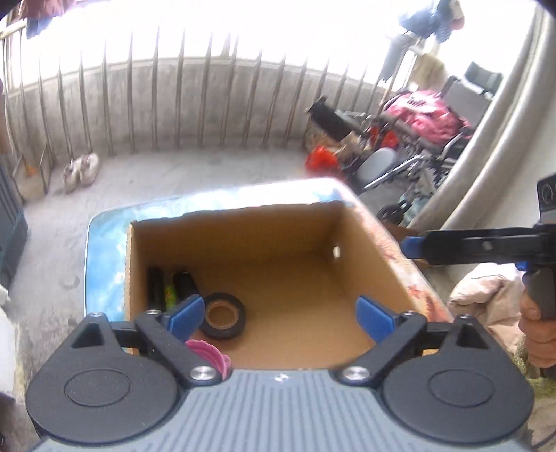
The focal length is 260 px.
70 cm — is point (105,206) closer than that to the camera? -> No
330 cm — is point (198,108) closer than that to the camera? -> Yes
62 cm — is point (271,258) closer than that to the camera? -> Yes
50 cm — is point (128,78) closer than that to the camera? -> No
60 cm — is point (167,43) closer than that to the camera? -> No
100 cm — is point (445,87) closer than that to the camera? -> No
